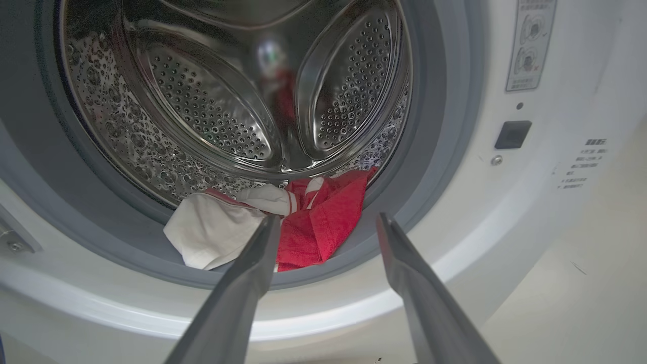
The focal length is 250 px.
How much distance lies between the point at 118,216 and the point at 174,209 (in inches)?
2.65

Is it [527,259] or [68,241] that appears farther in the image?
[527,259]

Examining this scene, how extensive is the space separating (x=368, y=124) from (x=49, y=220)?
484 millimetres

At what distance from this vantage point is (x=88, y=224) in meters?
0.19

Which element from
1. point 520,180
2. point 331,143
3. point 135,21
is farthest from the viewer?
point 331,143

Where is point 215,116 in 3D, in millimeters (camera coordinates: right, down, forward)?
(-220, -157, 500)

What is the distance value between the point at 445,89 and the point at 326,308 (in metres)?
0.26

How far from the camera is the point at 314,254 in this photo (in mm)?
249

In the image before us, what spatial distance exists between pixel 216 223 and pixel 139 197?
0.08 metres

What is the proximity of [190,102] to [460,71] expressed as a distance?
1.620 feet

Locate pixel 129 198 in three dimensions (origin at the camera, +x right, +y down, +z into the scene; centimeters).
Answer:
(-19.4, 0.5, 24.1)

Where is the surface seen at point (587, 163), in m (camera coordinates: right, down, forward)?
(0.200, -0.023, 0.177)

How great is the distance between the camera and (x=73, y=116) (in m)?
0.20

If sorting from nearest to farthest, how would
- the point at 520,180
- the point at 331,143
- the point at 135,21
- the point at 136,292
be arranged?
1. the point at 520,180
2. the point at 136,292
3. the point at 135,21
4. the point at 331,143

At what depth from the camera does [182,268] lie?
23.3cm

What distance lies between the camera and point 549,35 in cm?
12.8

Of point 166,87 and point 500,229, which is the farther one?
point 166,87

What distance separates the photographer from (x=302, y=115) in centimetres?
50.0

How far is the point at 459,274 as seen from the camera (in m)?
0.26

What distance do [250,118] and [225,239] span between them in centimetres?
30.5

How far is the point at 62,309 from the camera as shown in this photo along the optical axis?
0.719 ft

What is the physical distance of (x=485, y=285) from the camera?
27.5 centimetres

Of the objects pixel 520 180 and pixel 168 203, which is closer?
pixel 520 180
